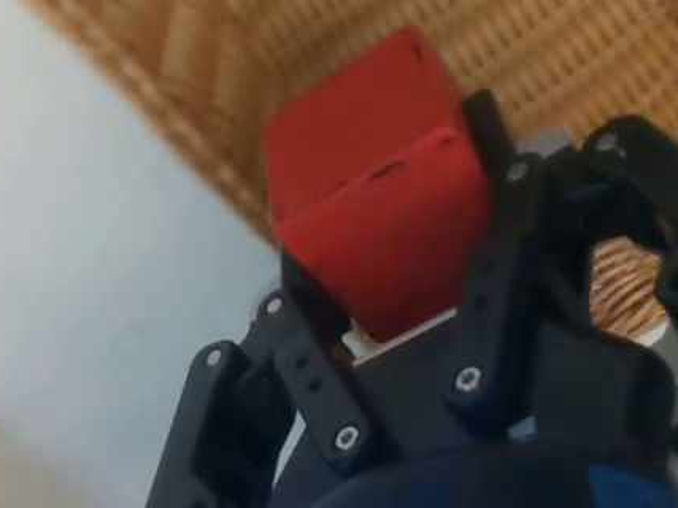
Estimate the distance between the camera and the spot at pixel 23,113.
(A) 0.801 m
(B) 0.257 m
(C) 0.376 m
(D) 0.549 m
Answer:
C
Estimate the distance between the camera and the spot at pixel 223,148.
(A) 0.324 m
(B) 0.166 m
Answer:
A
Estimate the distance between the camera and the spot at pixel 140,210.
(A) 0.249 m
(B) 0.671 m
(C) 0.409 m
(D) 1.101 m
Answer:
C
